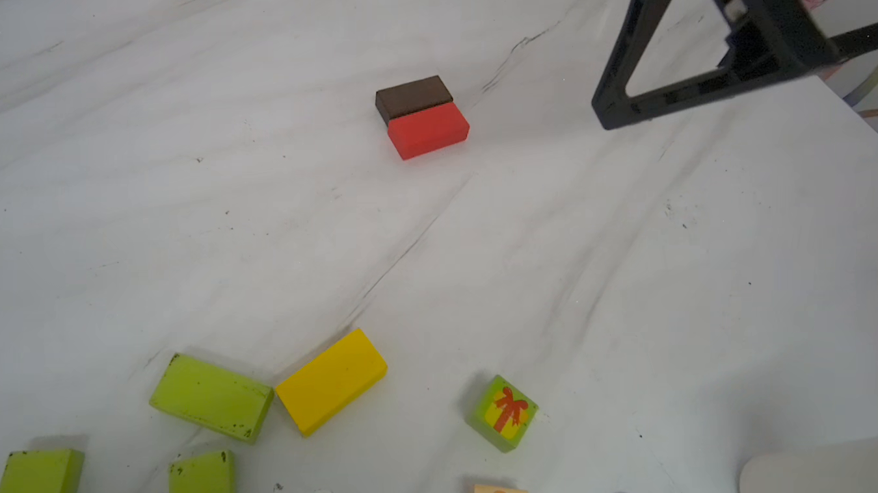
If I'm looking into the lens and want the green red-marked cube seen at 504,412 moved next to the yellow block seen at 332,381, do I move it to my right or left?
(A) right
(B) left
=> A
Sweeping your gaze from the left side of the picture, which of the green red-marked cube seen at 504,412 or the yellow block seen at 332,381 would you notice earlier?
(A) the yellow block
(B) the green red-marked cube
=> A
